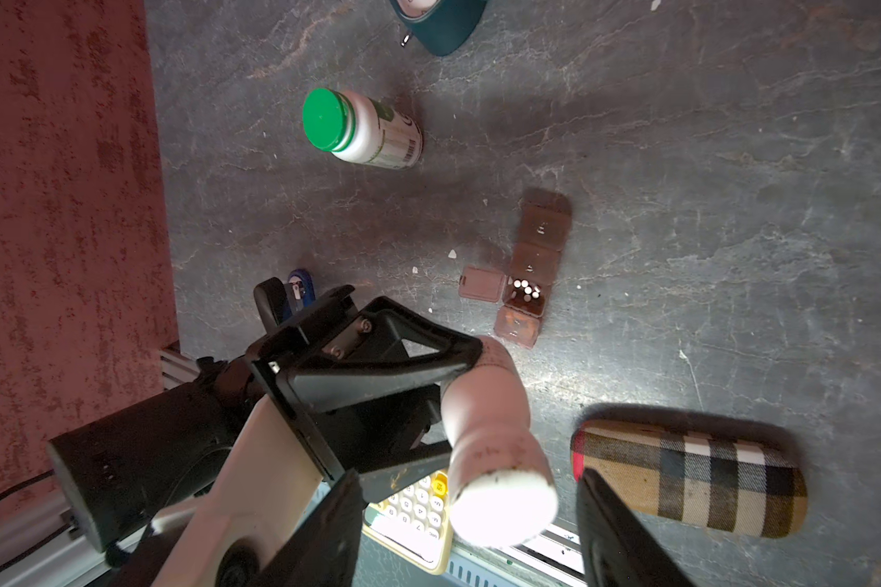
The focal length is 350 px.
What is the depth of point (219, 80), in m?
0.454
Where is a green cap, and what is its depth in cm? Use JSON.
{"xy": [326, 114], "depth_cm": 25.9}
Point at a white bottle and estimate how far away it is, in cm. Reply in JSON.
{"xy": [354, 127], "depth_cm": 26.8}
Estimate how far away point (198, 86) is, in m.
0.473
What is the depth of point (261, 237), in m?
0.471
